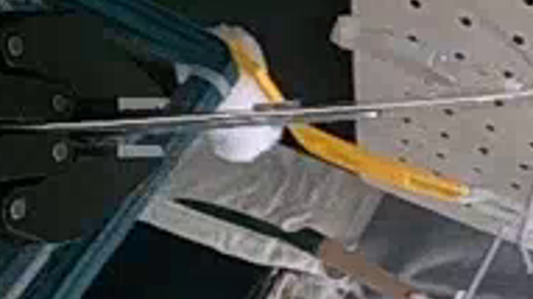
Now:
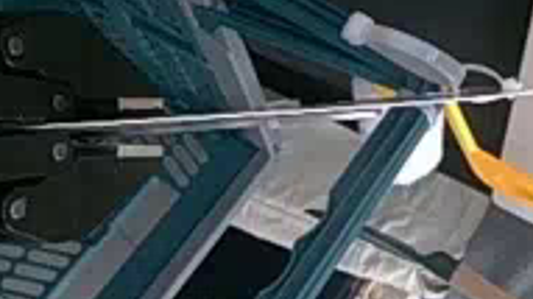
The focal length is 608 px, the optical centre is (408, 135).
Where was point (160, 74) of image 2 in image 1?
hidden
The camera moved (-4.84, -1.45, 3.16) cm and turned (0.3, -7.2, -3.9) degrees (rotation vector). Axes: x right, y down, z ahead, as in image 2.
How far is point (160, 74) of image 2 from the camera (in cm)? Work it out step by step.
Match in image 1: hidden, so can't triangulate
Estimated depth ~ 36.0 cm
